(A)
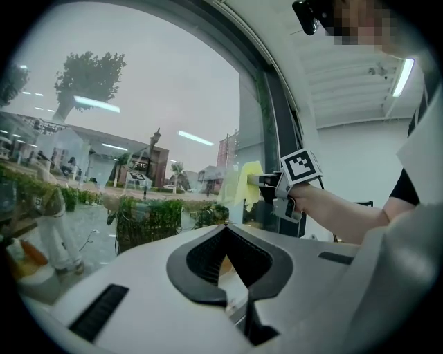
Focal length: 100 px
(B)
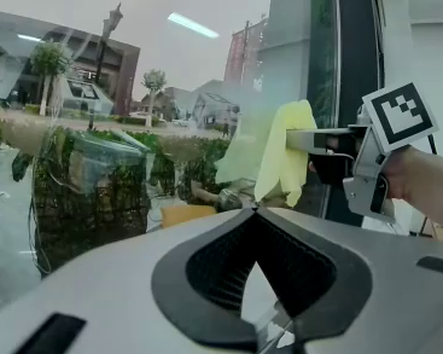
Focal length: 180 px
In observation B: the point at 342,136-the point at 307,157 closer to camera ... The point at 342,136
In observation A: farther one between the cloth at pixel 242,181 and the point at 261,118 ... The point at 261,118
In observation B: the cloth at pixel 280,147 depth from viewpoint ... 9.5 inches
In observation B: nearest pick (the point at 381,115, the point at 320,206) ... The point at 381,115
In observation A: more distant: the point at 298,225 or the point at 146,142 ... The point at 298,225
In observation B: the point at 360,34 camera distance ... 13.3 inches
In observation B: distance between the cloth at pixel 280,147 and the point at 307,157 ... 1.9 inches
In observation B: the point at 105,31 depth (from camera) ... 9.4 inches
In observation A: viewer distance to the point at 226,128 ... 23.6 inches
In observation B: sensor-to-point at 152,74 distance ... 12.5 inches
